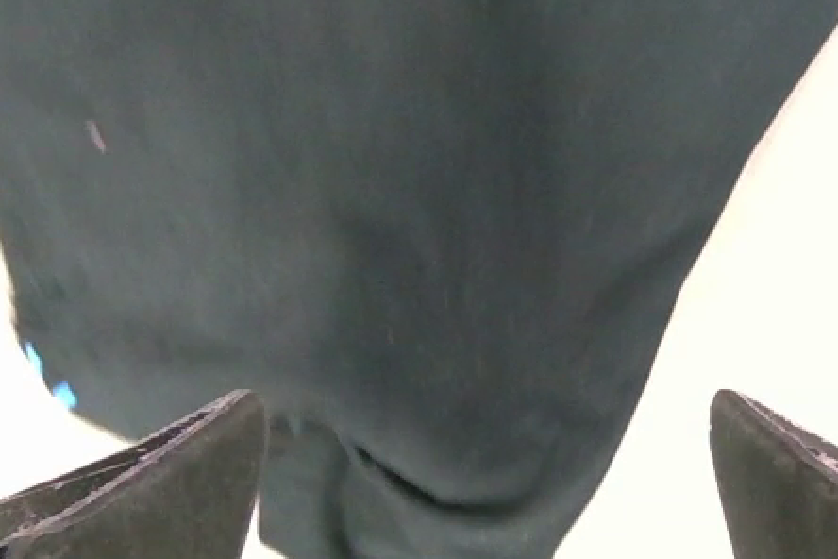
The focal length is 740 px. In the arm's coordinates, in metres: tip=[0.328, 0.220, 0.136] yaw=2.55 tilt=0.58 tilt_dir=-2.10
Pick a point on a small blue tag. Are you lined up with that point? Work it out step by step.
Small blue tag: at (61, 391)
Where the gripper would land: (505, 276)
Offset right in the image: about -0.173 m
Offset up in the image: about -0.053 m
Image right, in the arm's axes = (cos(yaw), sin(yaw)) = (cos(2.55), sin(2.55)) = (-0.830, 0.558)
Image up, in the arm's axes = (-sin(yaw), cos(yaw)) = (-0.558, -0.830)
Move = offset right * image right + offset up * image up = -0.173 * (-0.830, 0.558) + (-0.053) * (-0.558, -0.830) = (0.173, -0.053) m
New position = tip + move = (0.328, 0.220) + (0.173, -0.053) = (0.501, 0.167) m
Distance to move = sqrt(0.173^2 + (-0.053)^2) = 0.181 m
Lined up (within 0.02 m)? 0.181 >= 0.02, so no
